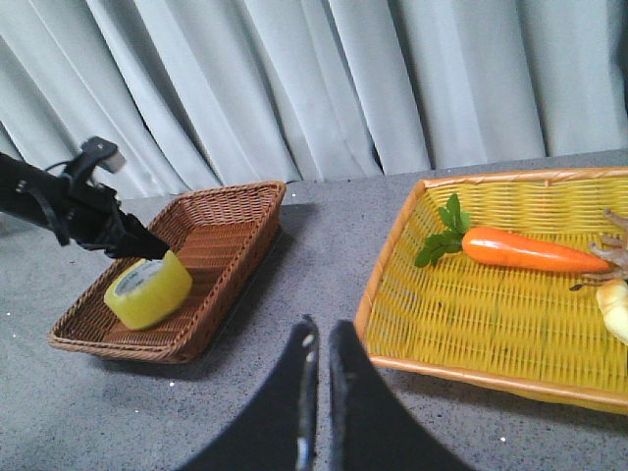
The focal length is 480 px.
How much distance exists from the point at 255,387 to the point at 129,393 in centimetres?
17.9

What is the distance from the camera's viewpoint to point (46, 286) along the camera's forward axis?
905 mm

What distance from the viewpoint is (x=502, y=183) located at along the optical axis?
1.846 feet

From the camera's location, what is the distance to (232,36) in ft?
2.386

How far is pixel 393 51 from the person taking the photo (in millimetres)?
649

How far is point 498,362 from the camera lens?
0.441 m

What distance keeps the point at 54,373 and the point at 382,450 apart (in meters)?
0.751

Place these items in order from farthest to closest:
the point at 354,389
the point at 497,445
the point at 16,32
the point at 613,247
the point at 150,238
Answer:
the point at 16,32, the point at 150,238, the point at 613,247, the point at 497,445, the point at 354,389

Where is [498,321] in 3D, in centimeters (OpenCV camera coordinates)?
(17.8, 9.4, 47.5)

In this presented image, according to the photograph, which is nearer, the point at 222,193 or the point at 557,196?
the point at 557,196

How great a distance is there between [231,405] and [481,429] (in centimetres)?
26.2

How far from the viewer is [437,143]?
2.393ft

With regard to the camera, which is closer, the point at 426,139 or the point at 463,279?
the point at 463,279

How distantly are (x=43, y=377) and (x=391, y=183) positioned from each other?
58.4 centimetres

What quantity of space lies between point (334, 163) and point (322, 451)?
718 millimetres

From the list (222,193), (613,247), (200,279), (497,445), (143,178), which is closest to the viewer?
(497,445)

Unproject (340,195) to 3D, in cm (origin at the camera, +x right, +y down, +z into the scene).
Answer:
(3.8, -4.9, 78.8)

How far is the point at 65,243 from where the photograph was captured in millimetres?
515

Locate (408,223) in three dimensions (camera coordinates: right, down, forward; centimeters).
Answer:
(10.8, -0.2, 57.2)

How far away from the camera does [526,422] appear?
1.310ft

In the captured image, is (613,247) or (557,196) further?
(557,196)

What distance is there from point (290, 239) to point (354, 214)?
105 millimetres

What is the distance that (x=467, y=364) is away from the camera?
0.449 metres
